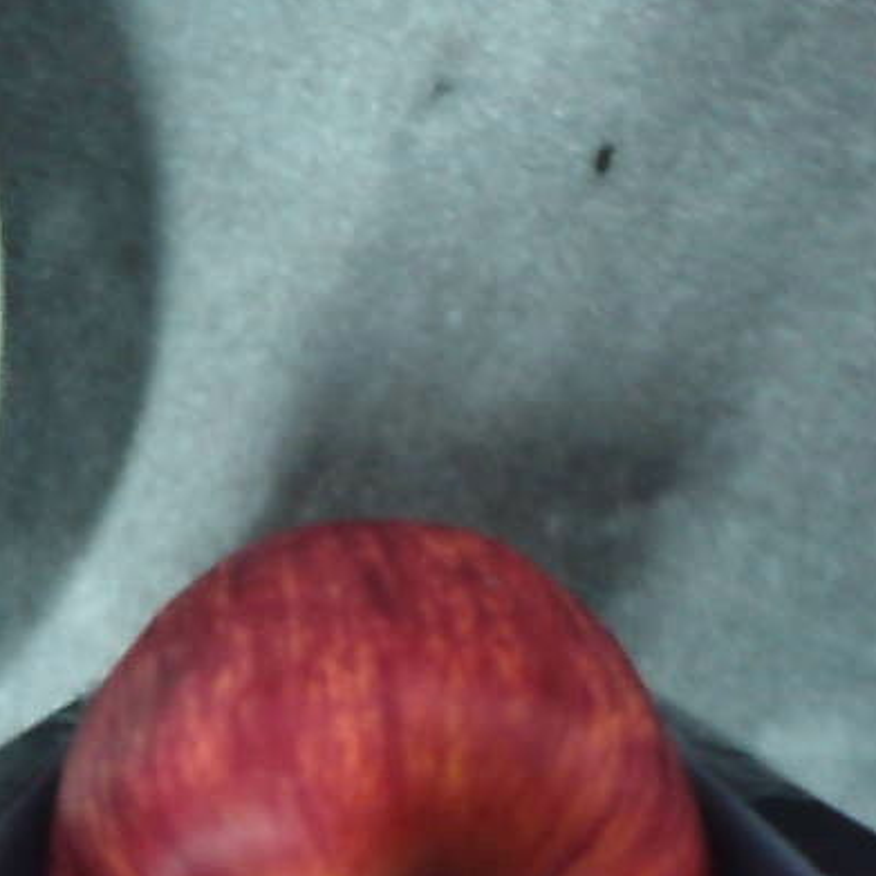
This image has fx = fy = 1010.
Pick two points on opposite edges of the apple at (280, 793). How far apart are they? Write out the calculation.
True size ≈ 5.8 cm
Edges: (59, 793), (691, 793)
Size in the image = 691 - 59 = 632 px
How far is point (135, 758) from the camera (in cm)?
8.5
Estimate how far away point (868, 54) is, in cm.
13.4
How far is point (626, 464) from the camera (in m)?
0.145
